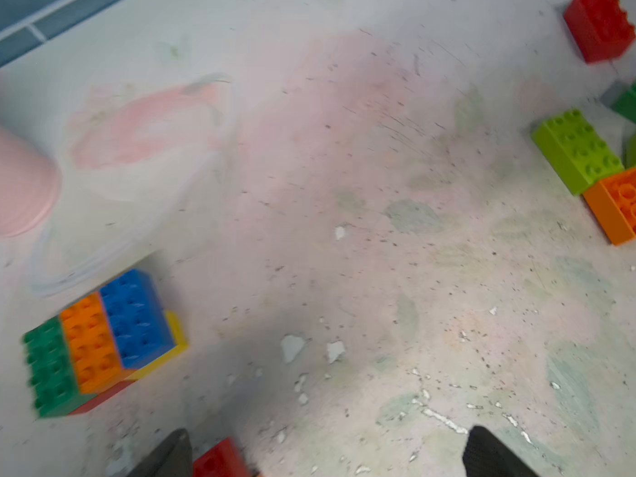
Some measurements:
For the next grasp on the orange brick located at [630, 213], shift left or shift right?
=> right
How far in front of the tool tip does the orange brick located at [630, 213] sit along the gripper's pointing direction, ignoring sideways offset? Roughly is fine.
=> about 0.16 m
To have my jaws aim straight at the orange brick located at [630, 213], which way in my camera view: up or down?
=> up
